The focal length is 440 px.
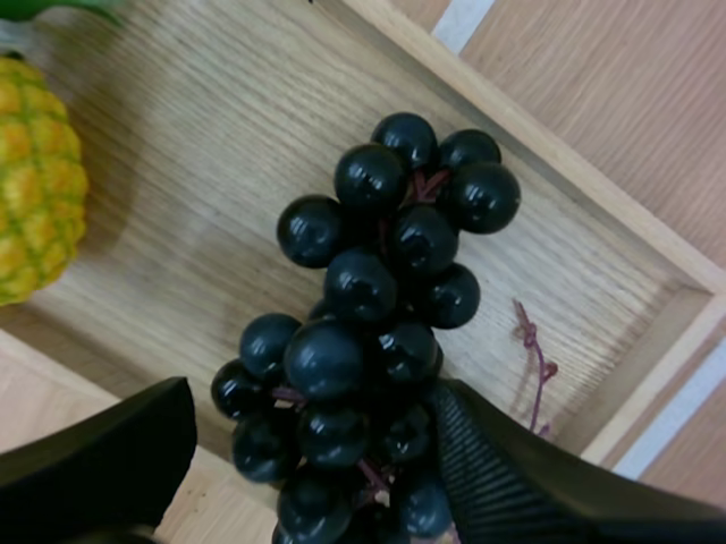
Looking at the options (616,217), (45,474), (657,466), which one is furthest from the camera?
(657,466)

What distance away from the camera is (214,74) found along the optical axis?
14.3 cm

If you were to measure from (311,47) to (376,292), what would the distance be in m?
0.09

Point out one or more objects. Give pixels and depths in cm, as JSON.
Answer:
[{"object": "grapes", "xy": [374, 289], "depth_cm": 11.3}]

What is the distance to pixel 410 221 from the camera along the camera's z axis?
0.12m

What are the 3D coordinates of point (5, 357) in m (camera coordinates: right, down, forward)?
(-0.135, 0.030, 0.163)

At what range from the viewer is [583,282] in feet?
0.53

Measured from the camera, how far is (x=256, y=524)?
187 mm

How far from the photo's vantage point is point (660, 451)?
0.616ft

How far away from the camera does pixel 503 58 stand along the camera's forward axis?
0.501ft

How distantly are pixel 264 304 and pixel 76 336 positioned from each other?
70 mm

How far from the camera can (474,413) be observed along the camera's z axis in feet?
0.30

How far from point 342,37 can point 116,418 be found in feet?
0.41

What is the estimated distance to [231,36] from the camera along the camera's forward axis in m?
0.14

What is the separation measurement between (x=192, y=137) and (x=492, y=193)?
10.0cm

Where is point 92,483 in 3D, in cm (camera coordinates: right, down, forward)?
(-4.7, 3.6, 7.5)

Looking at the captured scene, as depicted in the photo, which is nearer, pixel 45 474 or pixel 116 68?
pixel 45 474

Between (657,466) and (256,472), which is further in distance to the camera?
(657,466)
